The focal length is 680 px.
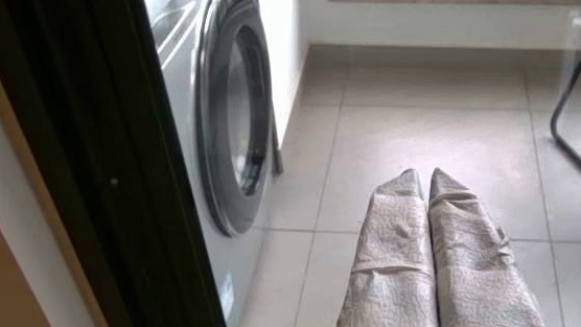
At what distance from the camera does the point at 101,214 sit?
33.16 inches

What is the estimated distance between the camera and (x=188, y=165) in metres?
1.12

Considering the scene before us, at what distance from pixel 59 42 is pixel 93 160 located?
14.2 cm

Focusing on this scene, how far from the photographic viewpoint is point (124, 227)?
0.87 metres

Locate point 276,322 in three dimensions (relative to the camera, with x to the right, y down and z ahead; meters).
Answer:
(-0.027, 0.370, 1.553)

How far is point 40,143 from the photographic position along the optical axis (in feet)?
2.41

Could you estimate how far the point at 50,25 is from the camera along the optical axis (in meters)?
0.71

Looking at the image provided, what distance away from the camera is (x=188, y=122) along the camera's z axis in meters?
1.12

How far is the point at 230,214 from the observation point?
130.5 centimetres

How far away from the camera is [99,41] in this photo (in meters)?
0.72

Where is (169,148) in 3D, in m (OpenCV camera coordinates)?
(-0.132, -0.012, 0.802)

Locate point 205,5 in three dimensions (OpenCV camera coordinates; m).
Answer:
(-0.135, -0.256, 1.202)

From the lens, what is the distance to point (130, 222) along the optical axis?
2.844 ft
